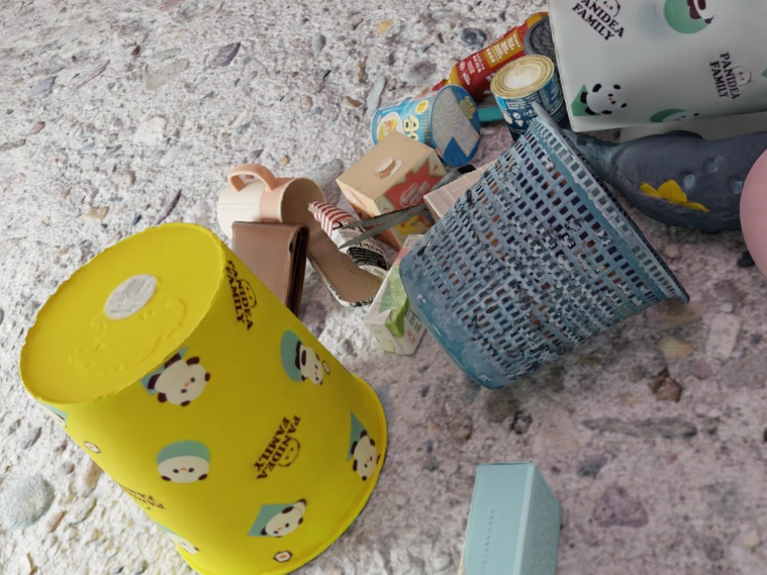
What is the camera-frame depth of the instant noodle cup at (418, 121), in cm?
113.2
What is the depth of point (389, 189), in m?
1.010
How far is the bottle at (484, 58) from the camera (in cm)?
117.3
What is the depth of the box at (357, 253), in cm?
103.7
